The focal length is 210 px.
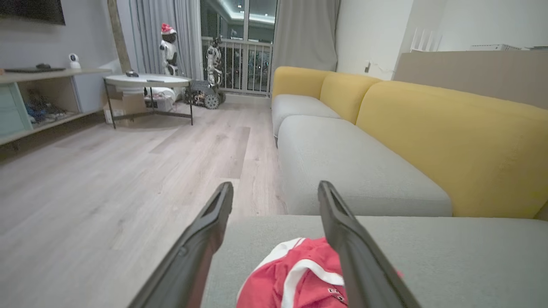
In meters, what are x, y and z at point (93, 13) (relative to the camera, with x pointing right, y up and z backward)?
(-1.972, 1.545, -2.250)

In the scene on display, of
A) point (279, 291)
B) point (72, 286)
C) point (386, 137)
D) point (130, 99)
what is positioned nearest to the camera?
point (279, 291)

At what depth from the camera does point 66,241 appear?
2.748 feet

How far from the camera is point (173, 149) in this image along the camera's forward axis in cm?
173.7

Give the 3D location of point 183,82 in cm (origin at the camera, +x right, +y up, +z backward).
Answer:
(-91.5, 72.9, -217.5)

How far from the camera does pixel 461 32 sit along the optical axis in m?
1.49

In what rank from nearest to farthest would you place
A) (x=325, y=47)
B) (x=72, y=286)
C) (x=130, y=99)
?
(x=72, y=286)
(x=130, y=99)
(x=325, y=47)

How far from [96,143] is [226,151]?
3.438 feet

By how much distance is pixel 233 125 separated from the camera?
248.9 centimetres

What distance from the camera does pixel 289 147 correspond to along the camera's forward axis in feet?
3.92

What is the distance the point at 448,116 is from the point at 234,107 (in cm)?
296.3

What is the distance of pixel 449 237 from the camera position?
535 millimetres

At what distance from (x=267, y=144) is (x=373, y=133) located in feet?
3.06

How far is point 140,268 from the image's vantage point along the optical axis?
2.512 ft

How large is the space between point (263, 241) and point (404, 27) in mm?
2068

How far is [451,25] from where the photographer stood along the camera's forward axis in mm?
1574

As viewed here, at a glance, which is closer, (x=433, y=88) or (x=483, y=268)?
(x=483, y=268)

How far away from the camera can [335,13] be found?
3.29m

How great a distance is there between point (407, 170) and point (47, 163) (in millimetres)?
2119

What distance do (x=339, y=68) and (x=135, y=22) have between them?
9.808 feet

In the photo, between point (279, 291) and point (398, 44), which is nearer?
point (279, 291)

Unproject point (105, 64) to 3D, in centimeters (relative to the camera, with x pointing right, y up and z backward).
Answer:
(-200.5, 107.2, -250.5)

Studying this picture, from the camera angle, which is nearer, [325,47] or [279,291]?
[279,291]
